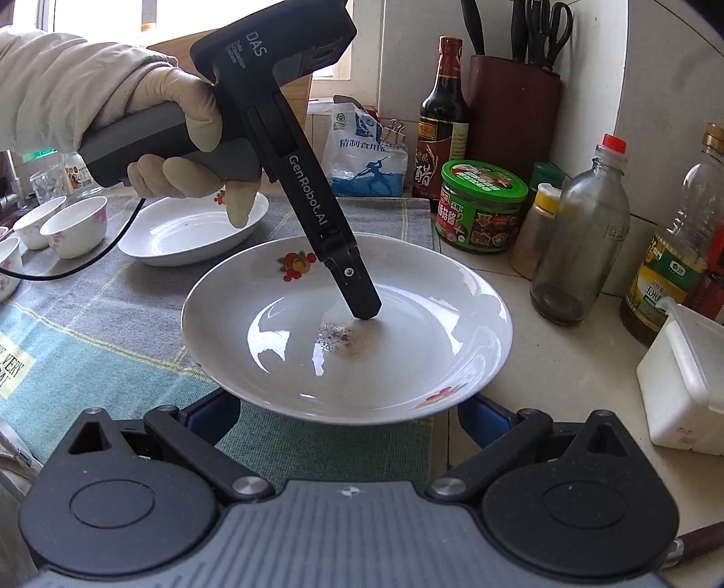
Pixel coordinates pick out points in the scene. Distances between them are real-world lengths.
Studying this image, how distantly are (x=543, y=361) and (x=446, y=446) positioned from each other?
0.396 ft

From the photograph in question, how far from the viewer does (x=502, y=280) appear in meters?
0.327

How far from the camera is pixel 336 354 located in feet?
0.538

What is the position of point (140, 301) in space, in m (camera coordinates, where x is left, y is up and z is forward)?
(0.198, 0.004, 0.275)

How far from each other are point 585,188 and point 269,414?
29.1 cm

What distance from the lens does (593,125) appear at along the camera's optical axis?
25.4cm

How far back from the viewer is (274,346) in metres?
0.165

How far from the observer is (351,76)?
534mm

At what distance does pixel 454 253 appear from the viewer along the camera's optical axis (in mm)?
364

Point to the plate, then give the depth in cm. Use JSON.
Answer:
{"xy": [407, 354], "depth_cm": 16.2}

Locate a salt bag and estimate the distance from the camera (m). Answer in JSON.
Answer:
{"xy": [367, 154], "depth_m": 0.439}

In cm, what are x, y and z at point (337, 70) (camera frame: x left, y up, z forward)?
(2.4, 45.5, 54.1)

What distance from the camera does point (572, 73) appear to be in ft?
0.908

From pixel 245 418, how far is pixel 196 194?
14.0 centimetres

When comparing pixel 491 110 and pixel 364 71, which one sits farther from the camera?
pixel 364 71

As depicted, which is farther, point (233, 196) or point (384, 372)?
point (233, 196)

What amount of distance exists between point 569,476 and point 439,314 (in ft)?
0.446

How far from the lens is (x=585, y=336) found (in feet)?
0.863

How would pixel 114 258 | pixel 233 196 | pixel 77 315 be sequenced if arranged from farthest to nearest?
pixel 114 258, pixel 77 315, pixel 233 196
